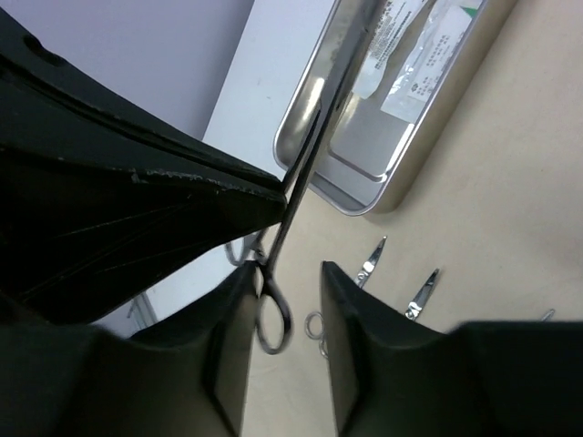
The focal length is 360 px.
From the viewpoint of this photo, the spot at pixel 433,133 is 290 millimetres away.
As the crow flies, the spot at pixel 392,138 to the spot at pixel 261,363 is 292 millimetres.
Of the spot at pixel 392,138 and the spot at pixel 261,363, the one with the larger depth is the spot at pixel 261,363.
The estimated depth of the spot at pixel 448,263 from the camera is 280 millimetres.
The spot at pixel 199,182 is at a depth of 98 millimetres.
